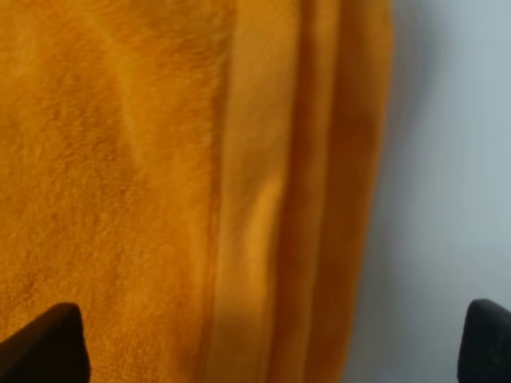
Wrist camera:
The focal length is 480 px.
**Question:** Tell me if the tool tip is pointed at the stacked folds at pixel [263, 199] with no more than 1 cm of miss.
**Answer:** no

